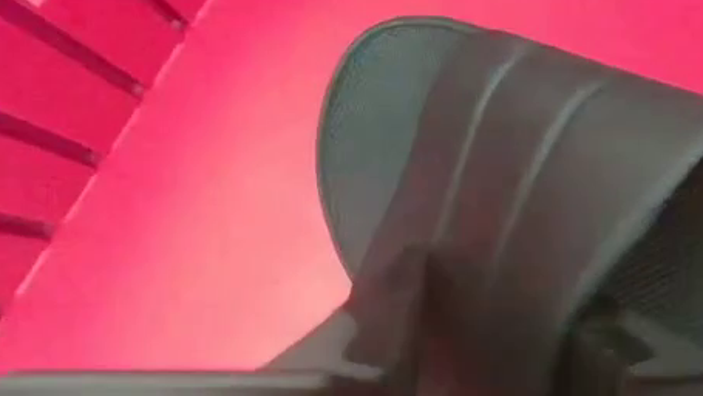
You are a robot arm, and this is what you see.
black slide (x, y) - [444, 155]
